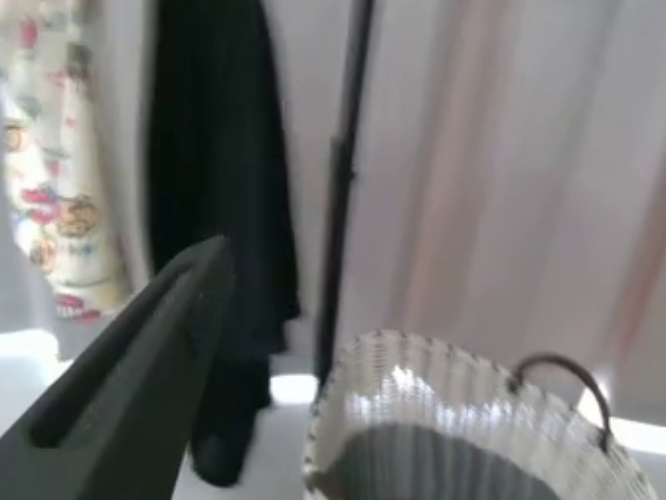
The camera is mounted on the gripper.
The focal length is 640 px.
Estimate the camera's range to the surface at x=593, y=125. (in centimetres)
Maybe 98.4 centimetres.

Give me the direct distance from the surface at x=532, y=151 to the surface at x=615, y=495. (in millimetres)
Around 549 millimetres.

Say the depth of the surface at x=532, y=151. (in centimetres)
Maybe 102.4 centimetres.

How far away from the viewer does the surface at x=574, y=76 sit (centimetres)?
Close to 95.6 centimetres.

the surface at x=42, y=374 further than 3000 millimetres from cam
No.

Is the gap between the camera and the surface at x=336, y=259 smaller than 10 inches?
No.

